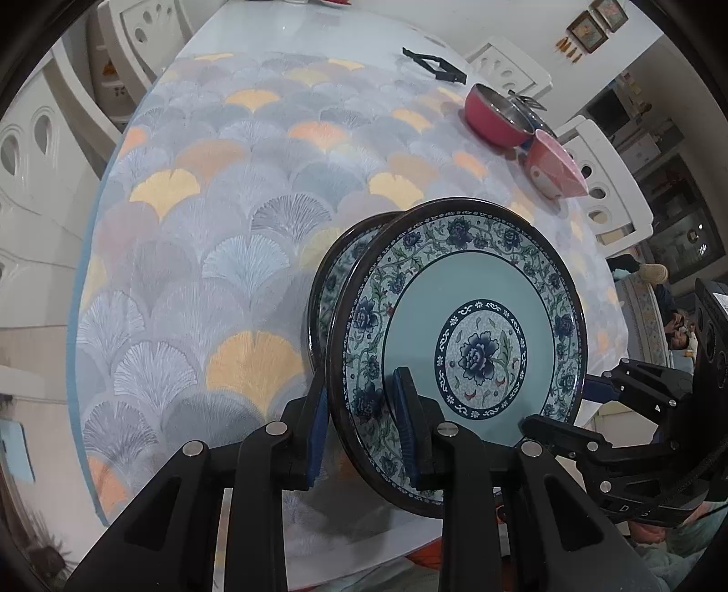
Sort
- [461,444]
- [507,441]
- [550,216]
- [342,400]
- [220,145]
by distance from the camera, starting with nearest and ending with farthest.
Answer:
[461,444] → [342,400] → [507,441] → [220,145] → [550,216]

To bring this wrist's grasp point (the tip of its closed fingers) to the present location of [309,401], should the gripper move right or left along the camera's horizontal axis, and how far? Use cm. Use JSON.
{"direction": "left", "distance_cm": 1.8}

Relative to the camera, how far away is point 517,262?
15.5 cm

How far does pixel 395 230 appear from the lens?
0.13m

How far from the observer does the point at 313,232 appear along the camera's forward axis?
0.617 ft

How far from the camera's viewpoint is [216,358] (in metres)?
0.14

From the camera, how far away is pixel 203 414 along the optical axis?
0.419 feet

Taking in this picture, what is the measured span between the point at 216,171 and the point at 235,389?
0.16m

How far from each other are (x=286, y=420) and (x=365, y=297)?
6.4cm

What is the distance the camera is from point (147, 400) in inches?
4.58

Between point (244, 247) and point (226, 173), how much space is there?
6.9 centimetres

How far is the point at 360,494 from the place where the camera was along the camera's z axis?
0.467ft

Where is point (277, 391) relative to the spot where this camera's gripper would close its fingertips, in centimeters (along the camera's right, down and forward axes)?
(-4.7, 1.5, 1.7)

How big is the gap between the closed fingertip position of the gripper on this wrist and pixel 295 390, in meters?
0.05

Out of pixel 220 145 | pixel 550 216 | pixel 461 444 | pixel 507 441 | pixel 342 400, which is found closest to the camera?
pixel 461 444

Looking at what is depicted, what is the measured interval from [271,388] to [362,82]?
0.38 m

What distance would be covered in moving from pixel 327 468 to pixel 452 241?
0.15 meters

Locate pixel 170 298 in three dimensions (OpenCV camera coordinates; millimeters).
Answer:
(-114, -3, 140)

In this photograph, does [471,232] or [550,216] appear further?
[550,216]

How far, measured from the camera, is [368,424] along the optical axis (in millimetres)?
117

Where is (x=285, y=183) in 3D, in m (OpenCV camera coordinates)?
(-0.058, -0.091, 0.193)

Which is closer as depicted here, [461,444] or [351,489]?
[461,444]

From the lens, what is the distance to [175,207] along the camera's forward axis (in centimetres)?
15.6

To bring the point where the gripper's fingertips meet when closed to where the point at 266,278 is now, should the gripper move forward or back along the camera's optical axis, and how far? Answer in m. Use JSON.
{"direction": "forward", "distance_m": 0.036}

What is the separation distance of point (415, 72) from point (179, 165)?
47.1 centimetres

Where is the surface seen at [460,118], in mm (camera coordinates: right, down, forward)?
(154, -291, 347)

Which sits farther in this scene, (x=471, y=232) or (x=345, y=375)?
(x=471, y=232)
